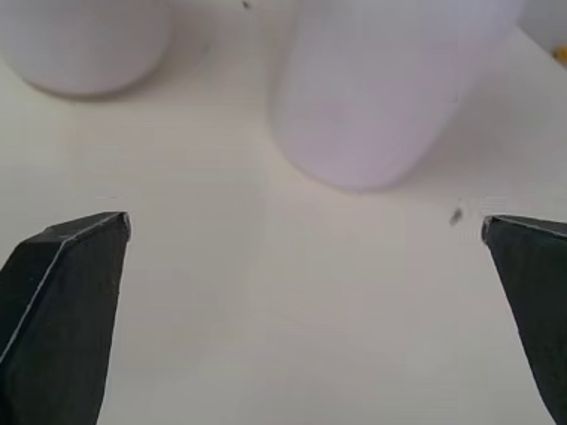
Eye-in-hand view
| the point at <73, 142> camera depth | 10 inches. |
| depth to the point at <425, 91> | 8 inches. |
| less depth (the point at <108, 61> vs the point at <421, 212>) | The point at <108, 61>. |
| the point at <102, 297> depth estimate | 3 inches. |
